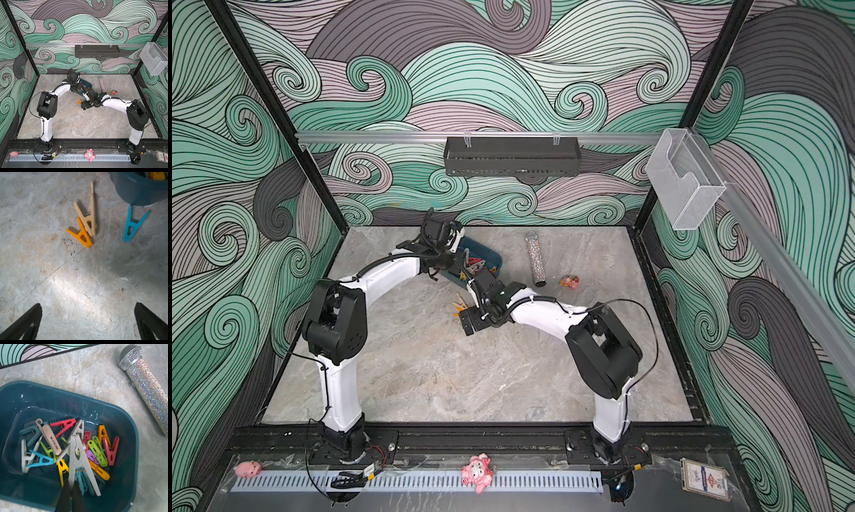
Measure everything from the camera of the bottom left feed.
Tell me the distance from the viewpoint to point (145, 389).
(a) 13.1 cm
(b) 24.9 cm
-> b
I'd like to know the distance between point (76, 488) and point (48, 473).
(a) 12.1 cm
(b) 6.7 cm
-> a
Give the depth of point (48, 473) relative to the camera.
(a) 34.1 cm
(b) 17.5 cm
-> b
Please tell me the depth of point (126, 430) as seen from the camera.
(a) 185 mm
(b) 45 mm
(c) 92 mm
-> a
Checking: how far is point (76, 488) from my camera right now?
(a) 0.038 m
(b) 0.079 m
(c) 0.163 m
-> b
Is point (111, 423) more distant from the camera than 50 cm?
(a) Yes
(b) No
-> b
